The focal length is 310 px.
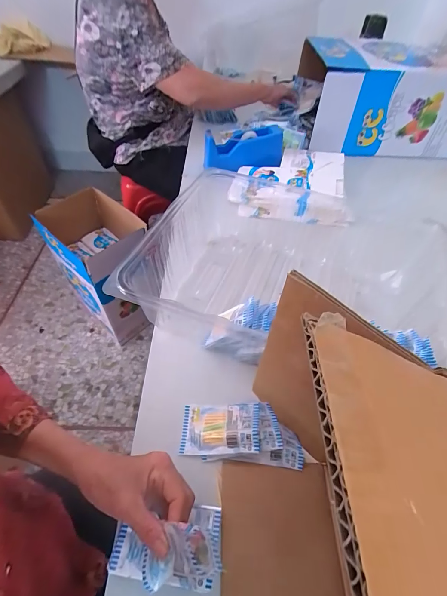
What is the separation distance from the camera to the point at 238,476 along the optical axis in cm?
39.2

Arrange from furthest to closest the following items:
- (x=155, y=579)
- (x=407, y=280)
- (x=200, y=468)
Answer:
(x=407, y=280), (x=200, y=468), (x=155, y=579)

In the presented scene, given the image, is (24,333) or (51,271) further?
(51,271)

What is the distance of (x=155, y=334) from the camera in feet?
1.647

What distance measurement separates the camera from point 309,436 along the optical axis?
37.4 centimetres

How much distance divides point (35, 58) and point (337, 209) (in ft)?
4.934

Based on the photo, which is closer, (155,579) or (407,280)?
(155,579)

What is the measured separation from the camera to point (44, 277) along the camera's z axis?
1.452 meters

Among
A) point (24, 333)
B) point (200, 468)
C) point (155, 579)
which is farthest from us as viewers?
point (24, 333)

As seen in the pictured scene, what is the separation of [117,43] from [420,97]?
0.783 meters

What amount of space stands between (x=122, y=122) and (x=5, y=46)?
0.892m

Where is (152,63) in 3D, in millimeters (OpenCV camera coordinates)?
(-178, -586, 771)

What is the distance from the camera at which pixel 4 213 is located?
142.5cm

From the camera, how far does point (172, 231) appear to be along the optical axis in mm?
523

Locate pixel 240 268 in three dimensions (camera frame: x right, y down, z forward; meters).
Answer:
(0.036, -0.060, 0.631)

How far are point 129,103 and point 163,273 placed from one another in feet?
2.234

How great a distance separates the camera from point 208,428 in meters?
0.412

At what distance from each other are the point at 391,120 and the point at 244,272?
660mm

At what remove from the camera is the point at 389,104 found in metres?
0.832

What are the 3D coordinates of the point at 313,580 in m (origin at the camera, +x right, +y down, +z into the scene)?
(0.093, 0.292, 0.319)

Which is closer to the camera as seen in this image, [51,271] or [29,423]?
[29,423]

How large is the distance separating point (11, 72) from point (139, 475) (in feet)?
5.733

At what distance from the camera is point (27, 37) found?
4.187 ft
